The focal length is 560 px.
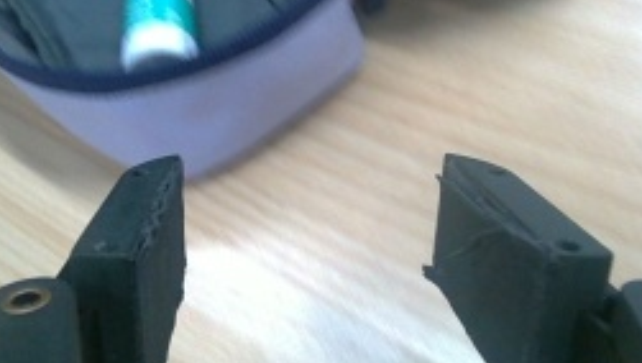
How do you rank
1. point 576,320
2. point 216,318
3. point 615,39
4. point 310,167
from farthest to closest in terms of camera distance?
point 615,39, point 310,167, point 216,318, point 576,320

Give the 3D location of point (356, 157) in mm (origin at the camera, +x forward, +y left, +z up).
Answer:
(177, -11, 8)

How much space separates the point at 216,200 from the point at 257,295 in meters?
0.04

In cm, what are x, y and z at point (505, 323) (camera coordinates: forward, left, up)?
(8.3, -2.6, -2.0)

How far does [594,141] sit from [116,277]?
0.15 meters

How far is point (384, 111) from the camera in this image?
0.615 ft

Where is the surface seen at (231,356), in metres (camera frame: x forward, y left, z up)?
(0.140, 0.023, -0.044)

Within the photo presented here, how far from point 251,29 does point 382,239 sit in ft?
0.22

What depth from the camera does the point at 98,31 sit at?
0.690ft

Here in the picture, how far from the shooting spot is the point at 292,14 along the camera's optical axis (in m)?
0.15

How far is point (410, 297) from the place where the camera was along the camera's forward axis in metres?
0.15

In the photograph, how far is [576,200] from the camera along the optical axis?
6.35 inches

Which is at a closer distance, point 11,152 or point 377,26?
point 11,152

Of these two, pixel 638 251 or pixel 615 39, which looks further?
pixel 615 39

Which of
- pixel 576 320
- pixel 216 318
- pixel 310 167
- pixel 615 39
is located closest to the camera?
pixel 576 320

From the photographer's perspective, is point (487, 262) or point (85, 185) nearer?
point (487, 262)

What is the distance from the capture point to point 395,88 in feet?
0.64

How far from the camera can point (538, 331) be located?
0.08 metres

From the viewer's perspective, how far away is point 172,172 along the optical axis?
94 millimetres

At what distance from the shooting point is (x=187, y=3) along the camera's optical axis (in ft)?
0.64

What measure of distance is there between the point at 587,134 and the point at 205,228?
118 millimetres

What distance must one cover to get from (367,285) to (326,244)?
0.02 m
